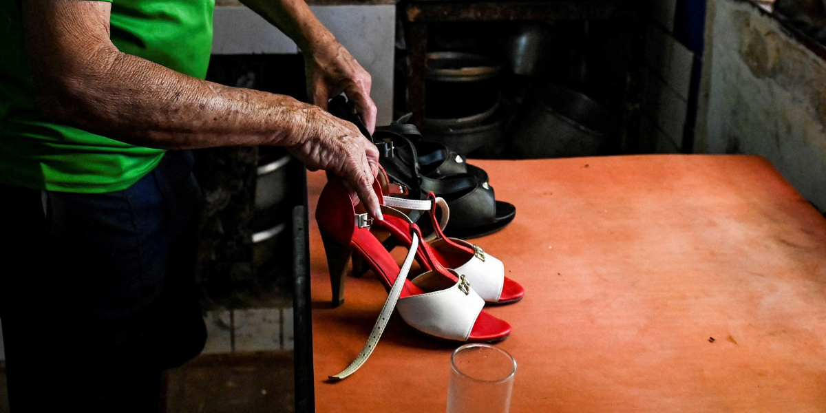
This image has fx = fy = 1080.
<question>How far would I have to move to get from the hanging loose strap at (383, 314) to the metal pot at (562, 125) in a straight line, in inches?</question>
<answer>Best guess: 40.0 inches.</answer>
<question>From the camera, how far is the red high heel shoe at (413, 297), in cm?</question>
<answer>Estimated at 104.4 centimeters.</answer>
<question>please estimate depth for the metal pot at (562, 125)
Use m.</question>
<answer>1.985 meters.</answer>
